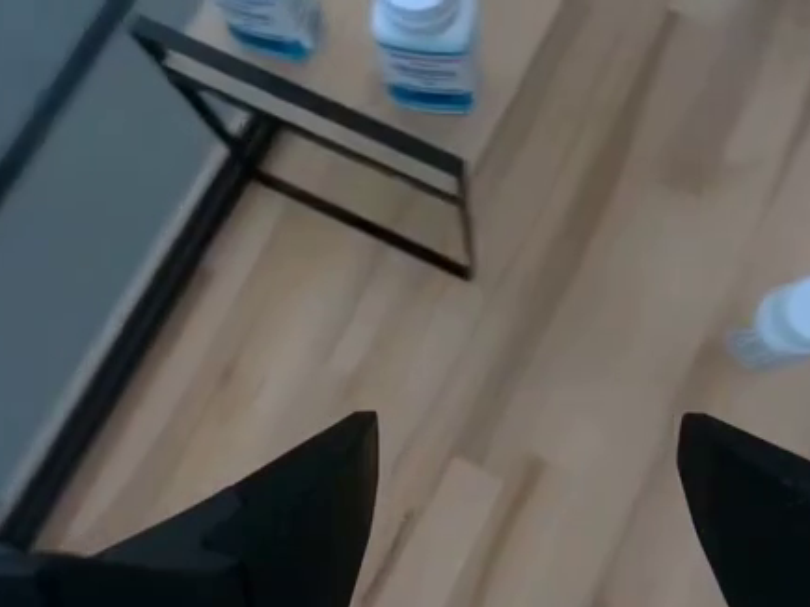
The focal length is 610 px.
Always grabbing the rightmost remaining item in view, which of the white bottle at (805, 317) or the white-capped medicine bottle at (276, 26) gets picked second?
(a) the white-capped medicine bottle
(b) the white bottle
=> (a) the white-capped medicine bottle
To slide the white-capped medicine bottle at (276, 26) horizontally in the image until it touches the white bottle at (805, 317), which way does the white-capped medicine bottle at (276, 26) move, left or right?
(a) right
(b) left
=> (a) right
